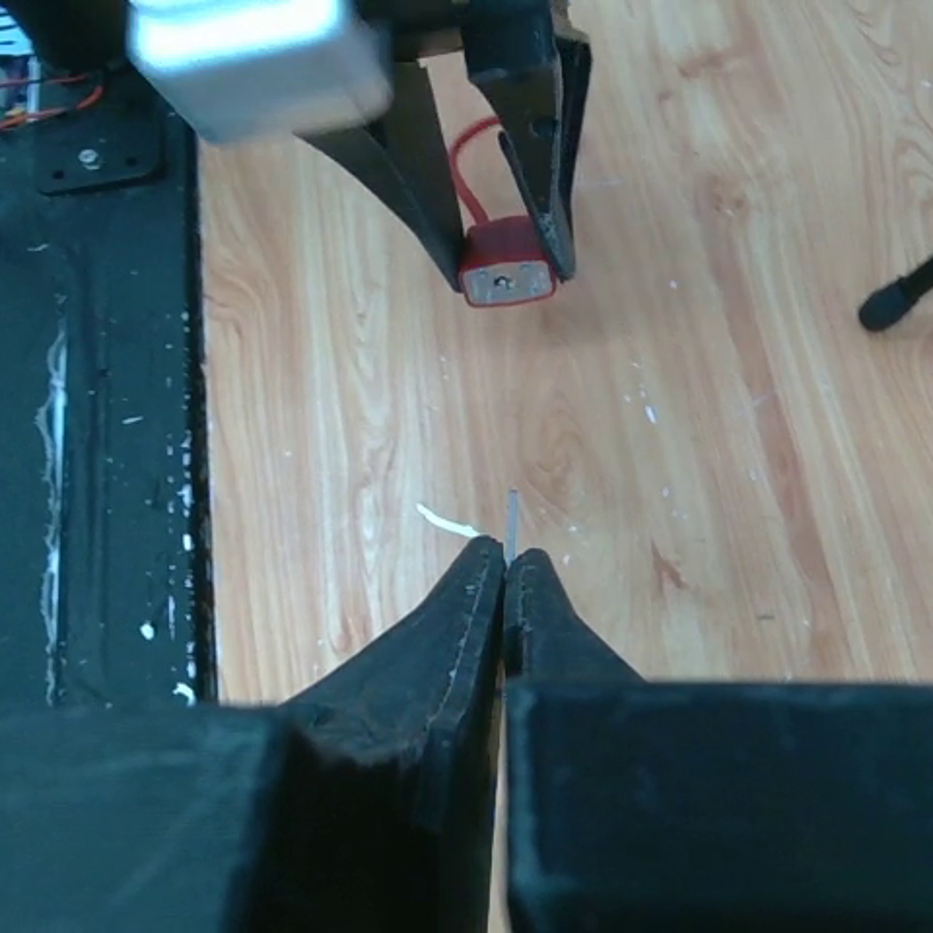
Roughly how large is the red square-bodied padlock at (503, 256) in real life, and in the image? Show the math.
True span: about 3.2 cm
Edge pixels: (496, 221), (514, 304)
Apparent span = sqrt((514 - 496)^2 + (304 - 221)^2) = 85 px
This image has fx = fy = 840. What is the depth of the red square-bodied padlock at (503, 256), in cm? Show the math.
Distance from the camera = focal length * true span / apparent span = 840 * 3.2 / 85 = 31.6 cm
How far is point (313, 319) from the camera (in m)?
0.42
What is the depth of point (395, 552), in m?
0.38
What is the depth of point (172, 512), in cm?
39.2
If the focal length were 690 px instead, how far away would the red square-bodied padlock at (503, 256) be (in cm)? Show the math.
Distance from the camera = focal length * true span / apparent span = 690 * 3.2 / 85 = 26.0 cm
